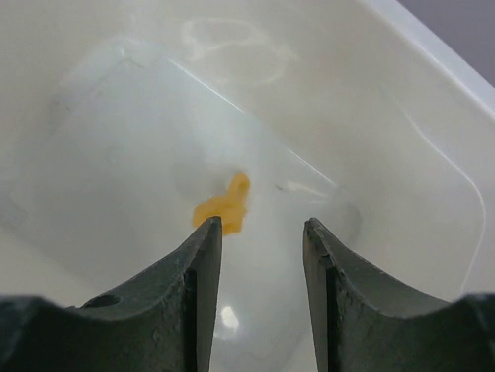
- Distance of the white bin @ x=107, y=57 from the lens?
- 30.7 cm
